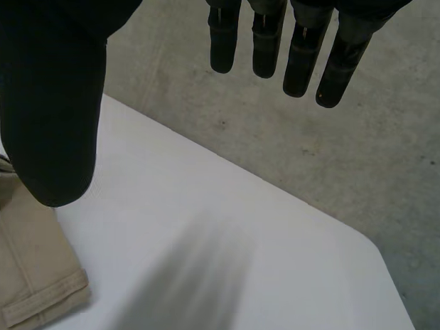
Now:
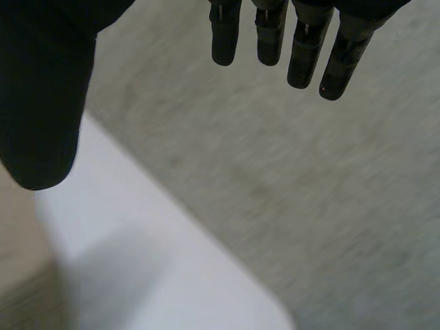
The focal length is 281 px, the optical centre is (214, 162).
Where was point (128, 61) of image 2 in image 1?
[152, 47]
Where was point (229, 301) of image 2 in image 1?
[307, 237]
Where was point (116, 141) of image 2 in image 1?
[164, 124]
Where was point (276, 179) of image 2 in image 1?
[323, 114]
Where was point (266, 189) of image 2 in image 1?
[316, 126]
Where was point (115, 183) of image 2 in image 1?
[174, 158]
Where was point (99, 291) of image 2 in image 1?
[189, 242]
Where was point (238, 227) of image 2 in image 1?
[298, 171]
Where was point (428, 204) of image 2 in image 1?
out of view
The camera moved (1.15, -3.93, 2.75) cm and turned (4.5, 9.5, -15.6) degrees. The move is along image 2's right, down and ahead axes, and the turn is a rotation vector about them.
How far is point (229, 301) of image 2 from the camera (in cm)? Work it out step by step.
In image 1: (307, 237)
Lens distortion: small
Corrected for the turn = (307, 237) rotated by (-4.5, -9.5, 15.6) degrees = (234, 274)
Shift in y = 274 - 301 = -27 px
Pixels from centre = 274 - 162 = 112 px
Depth = (focal length * move down - pixels from centre * move ahead) / shift = (281 * (-3.93) - 112 * 2.75) / (-27) = (-1104.33 - 308) / (-27) = -1412.33 / (-27) = 52.3 cm
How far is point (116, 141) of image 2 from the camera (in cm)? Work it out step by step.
In image 1: (164, 124)
Lens distortion: small
Corrected for the turn = (164, 124) rotated by (-4.5, -9.5, 15.6) degrees = (125, 126)
Shift in y = 126 - 141 = -15 px
Pixels from centre = 126 - 162 = -36 px
Depth = (focal length * move down - pixels from centre * move ahead) / shift = (281 * (-3.93) - (-36) * 2.75) / (-15) = (-1104.33 - (-99)) / (-15) = -1005.33 / (-15) = 67.0 cm
